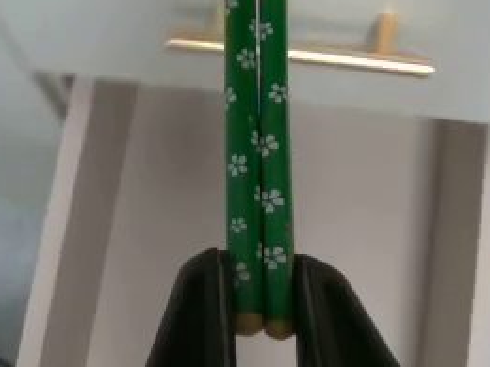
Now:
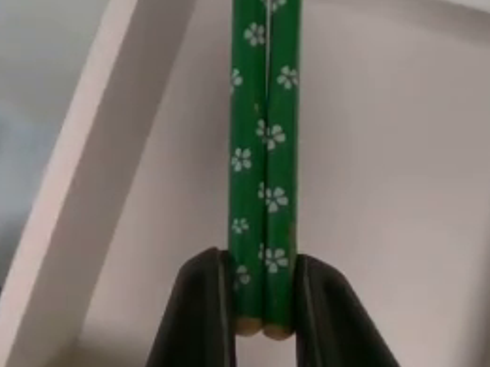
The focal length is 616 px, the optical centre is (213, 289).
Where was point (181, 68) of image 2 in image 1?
[132, 163]
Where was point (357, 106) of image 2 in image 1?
hidden
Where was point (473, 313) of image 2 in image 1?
[402, 330]
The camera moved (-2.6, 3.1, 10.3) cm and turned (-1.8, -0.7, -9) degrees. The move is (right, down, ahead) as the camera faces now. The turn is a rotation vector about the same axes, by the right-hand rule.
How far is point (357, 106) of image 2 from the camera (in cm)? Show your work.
Same point in image 1: hidden, so can't triangulate
Depth ≈ 52.8 cm
